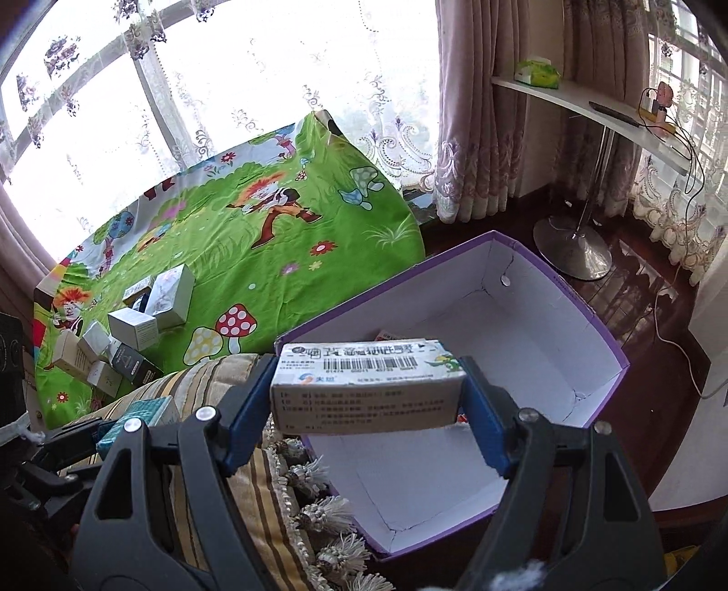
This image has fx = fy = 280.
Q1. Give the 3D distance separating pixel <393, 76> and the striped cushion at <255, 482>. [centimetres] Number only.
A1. 101.2

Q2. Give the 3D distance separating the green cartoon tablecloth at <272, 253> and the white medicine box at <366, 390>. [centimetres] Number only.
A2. 33.4

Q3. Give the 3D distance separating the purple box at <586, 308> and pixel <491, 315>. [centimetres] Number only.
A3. 15.5

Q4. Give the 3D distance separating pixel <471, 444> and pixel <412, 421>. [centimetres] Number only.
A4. 23.5

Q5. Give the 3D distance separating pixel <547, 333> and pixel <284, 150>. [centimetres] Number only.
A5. 67.3

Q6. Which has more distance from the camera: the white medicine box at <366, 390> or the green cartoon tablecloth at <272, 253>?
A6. green cartoon tablecloth

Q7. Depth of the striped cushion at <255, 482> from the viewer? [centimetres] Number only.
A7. 12.9

